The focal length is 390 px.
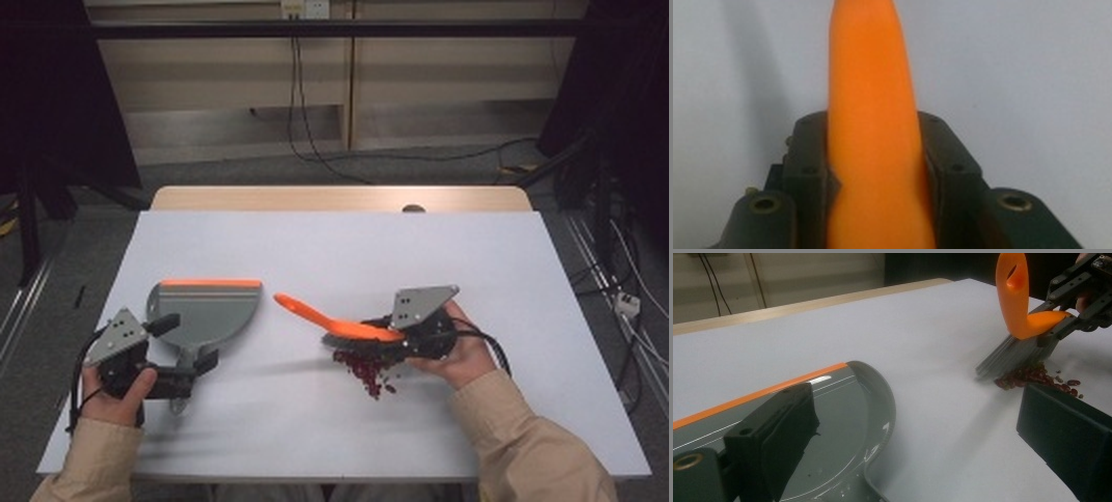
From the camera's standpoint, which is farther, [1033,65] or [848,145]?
[1033,65]

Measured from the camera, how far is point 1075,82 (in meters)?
0.252

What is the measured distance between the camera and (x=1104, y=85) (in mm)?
258

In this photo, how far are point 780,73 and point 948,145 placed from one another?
0.122 metres

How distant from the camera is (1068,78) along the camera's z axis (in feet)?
0.827

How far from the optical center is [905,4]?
251 mm

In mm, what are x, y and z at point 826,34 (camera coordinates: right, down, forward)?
(-37, -51, 213)

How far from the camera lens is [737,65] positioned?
0.592 ft

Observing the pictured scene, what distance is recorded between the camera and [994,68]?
9.36 inches

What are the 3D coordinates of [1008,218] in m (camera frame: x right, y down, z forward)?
(0.019, 0.016, 0.069)

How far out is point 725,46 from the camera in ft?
0.609

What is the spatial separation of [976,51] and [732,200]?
16.7 cm

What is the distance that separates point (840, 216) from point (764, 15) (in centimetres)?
16.3

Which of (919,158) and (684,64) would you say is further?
(684,64)

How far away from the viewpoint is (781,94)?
0.179 m

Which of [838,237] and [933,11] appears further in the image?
[933,11]

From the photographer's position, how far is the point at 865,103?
0.088 meters

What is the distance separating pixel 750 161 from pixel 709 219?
0.095 ft

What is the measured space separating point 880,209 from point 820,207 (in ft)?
0.040

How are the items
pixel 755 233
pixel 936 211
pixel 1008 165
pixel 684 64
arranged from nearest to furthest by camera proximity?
1. pixel 755 233
2. pixel 936 211
3. pixel 684 64
4. pixel 1008 165

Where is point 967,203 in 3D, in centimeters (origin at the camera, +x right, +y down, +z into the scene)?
(1.5, 1.6, 8.0)

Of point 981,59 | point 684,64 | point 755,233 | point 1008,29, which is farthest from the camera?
point 1008,29

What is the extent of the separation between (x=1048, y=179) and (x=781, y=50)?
14.7 centimetres
